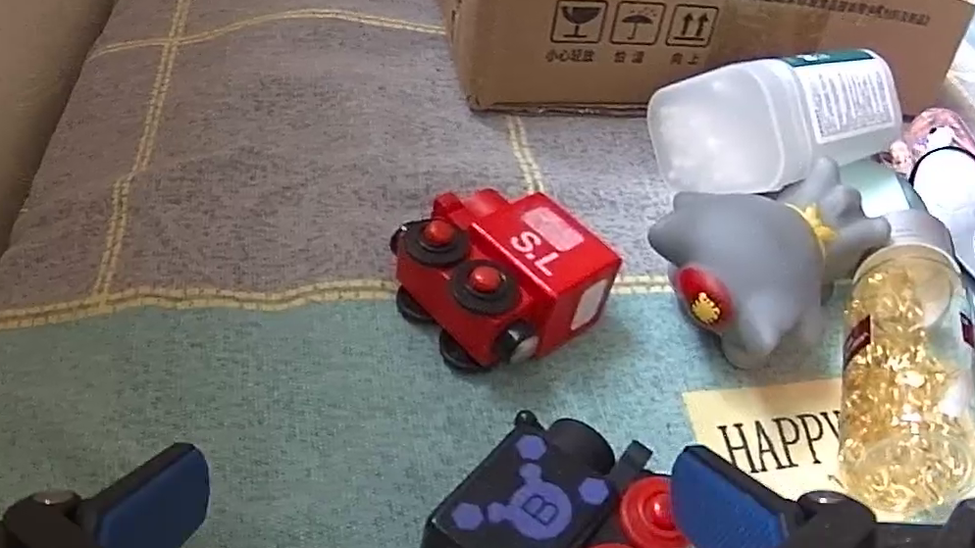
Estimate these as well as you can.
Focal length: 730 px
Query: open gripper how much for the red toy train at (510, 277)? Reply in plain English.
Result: Close to 5.5cm.
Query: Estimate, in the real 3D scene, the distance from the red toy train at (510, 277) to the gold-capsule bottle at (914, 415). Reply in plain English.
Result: Best guess: 11.9cm.
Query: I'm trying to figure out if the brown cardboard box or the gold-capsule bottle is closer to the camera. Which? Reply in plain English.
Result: Pretty sure it's the gold-capsule bottle.
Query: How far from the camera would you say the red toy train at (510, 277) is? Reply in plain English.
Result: About 19.6cm from the camera.
